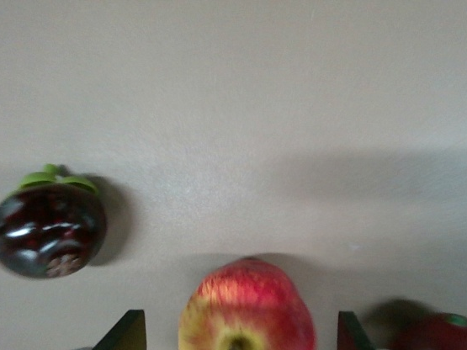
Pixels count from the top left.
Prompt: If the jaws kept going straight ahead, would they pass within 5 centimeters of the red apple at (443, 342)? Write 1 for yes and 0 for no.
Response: 0

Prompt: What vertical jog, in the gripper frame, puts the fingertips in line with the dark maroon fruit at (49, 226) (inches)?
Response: The gripper's vertical error to the dark maroon fruit at (49, 226), expressed in its own frame, is 1.9 inches up.

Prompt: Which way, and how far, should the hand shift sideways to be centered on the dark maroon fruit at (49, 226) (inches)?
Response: The lateral offset of the dark maroon fruit at (49, 226) from the gripper fingertips is 4.2 inches left.

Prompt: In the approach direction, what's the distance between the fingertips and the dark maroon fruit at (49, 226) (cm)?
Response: The axial distance from the jaws to the dark maroon fruit at (49, 226) is 1.6 centimeters.

